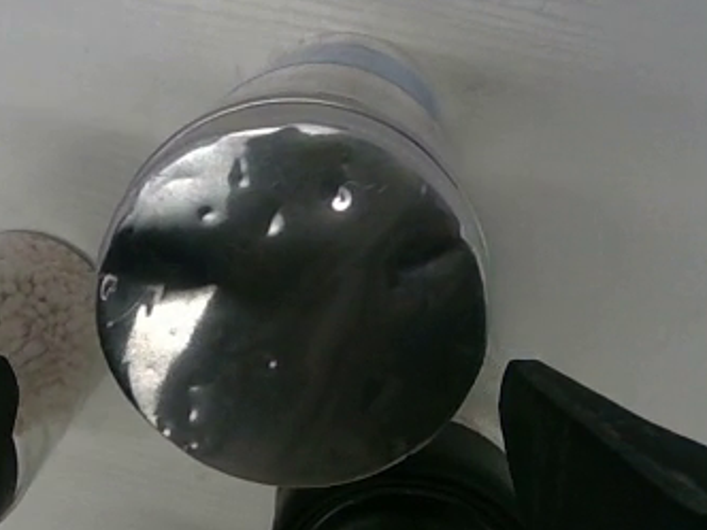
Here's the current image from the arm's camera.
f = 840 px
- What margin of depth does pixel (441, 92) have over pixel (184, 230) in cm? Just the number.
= 13.9
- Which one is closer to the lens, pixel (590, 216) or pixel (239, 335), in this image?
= pixel (239, 335)
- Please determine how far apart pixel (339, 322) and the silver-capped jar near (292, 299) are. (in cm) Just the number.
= 0.7
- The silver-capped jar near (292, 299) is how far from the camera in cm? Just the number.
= 11.5
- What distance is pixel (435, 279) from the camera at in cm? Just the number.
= 11.4
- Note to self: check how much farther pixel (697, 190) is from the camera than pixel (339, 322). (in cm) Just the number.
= 14.3
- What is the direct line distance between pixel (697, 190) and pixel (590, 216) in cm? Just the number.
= 3.2
